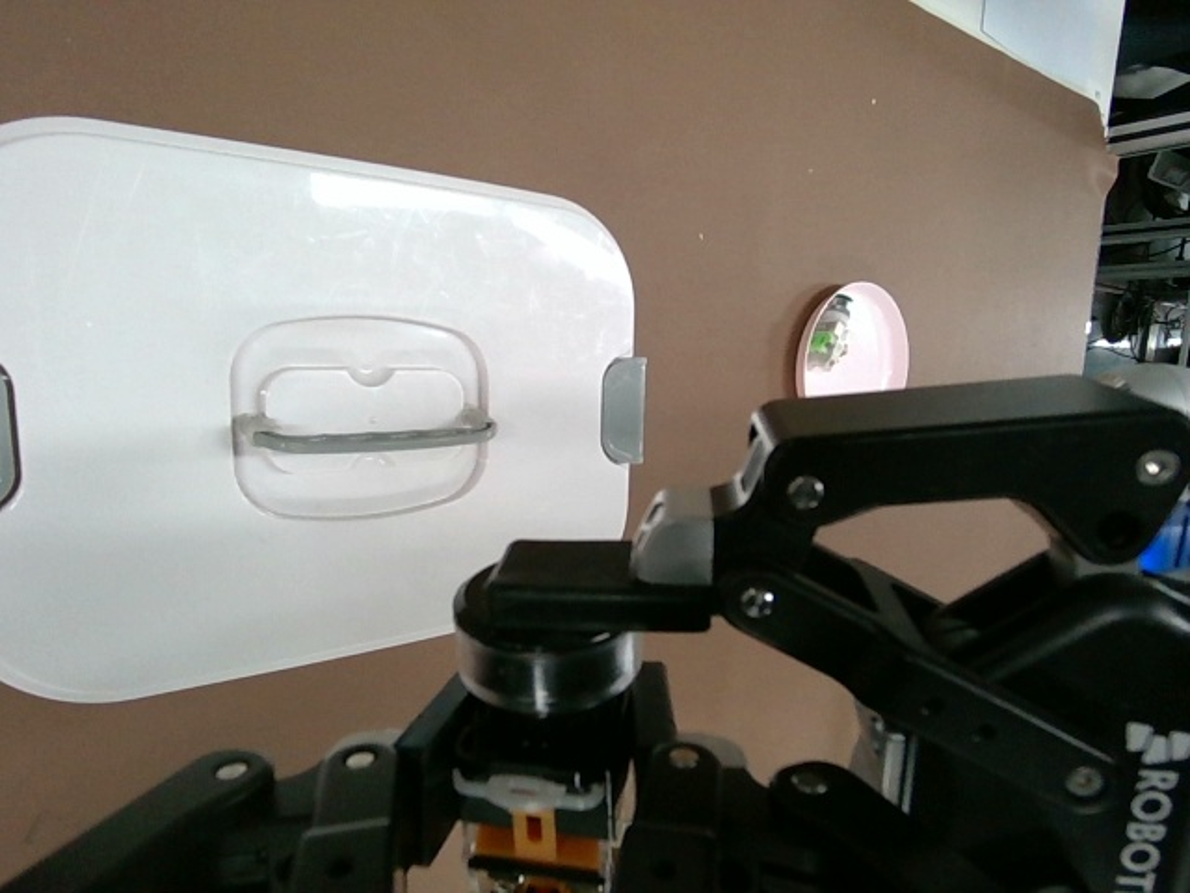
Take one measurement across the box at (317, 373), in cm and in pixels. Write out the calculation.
Physical size ≈ 23.9 cm
Edges: (317, 157), (317, 661)
Apparent size = 661 − 157 = 504 px
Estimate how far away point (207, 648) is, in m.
0.33
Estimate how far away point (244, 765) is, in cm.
11.2
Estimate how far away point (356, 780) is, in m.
0.11
